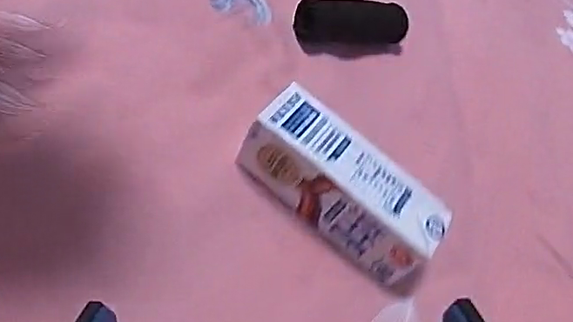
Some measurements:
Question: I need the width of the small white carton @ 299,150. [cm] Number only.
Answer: 6

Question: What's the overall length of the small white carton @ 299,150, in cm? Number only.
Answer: 12

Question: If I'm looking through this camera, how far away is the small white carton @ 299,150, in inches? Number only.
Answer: 11

